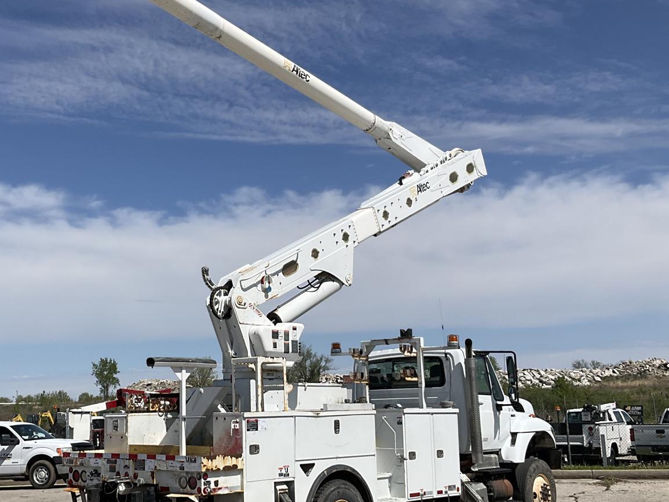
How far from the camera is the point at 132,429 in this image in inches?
404

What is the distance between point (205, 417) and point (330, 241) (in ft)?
10.0

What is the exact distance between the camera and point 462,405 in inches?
508

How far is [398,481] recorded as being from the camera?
36.1 ft

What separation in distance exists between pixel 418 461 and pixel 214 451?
9.77ft

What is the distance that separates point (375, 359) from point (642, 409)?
1876 cm

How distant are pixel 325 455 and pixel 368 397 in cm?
287

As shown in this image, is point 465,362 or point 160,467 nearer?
point 160,467

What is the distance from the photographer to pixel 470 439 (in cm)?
1259

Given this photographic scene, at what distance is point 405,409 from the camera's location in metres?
11.1

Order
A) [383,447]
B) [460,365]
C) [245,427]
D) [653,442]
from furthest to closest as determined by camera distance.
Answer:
[653,442], [460,365], [383,447], [245,427]

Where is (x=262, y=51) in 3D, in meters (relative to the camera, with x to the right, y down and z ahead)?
(-0.93, -2.55, 11.55)

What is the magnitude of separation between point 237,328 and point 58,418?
22.3m

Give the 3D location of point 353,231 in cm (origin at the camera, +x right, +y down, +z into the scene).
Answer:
(25, -27, 1245)

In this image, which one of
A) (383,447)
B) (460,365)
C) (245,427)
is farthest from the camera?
(460,365)

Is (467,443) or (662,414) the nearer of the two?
(467,443)

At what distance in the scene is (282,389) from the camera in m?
9.99

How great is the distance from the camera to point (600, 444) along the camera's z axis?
25.7 m

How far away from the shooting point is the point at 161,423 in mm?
10456

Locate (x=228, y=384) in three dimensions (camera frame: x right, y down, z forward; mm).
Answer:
(-1237, 1554, 10403)

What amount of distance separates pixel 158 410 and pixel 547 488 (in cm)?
659

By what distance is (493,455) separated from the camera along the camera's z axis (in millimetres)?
13172

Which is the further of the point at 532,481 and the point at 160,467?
the point at 532,481
